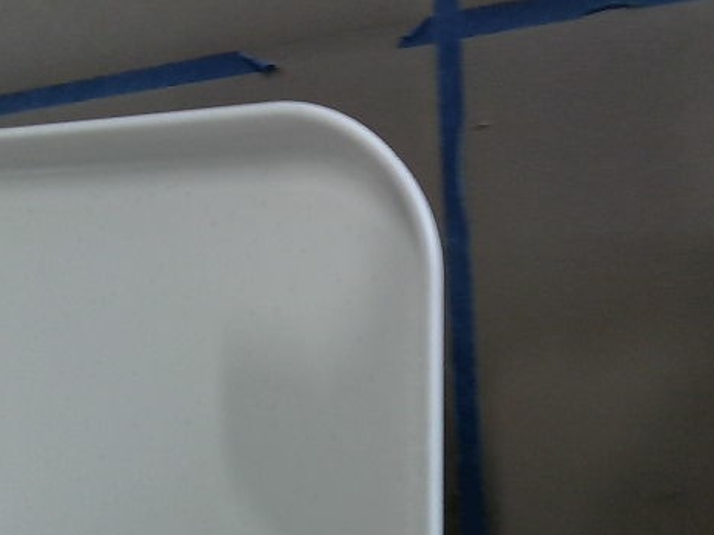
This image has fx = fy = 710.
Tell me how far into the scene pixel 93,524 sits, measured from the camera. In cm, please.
21

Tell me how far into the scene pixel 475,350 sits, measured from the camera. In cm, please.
27

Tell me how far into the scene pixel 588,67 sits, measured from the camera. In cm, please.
25

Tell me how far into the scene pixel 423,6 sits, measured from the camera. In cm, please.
27

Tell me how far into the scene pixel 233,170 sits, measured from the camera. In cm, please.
20

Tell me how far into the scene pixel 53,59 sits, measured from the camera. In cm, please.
35

